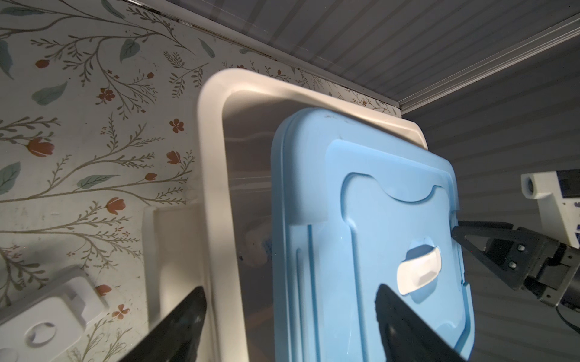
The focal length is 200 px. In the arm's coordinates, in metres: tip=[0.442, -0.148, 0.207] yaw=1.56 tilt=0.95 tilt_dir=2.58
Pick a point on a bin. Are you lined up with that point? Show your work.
Bin: pixel (213, 157)
Spot straight below the gripper: (282, 296)
Offset right in the picture ≈ -0.036 m
Offset up in the picture ≈ 0.063 m
Picture right, in the arm's axes = (cos(yaw), sin(yaw)) = (cos(1.56), sin(1.56)) = (0.011, 1.000)
Picture up, in the arm's axes = (-sin(yaw), cos(yaw)) = (-1.000, 0.011)
Move = offset right × picture right + offset up × picture up = -0.036 × (0.011, 1.000) + 0.063 × (-1.000, 0.011) = (-0.063, -0.035) m
New position = tip + move = (0.442, -0.148) + (-0.063, -0.035) = (0.379, -0.183) m
Length of the move = √((-0.063)² + (-0.035)²) = 0.072 m
Lined up (within 0.02 m)? 0.072 ≥ 0.02, so no
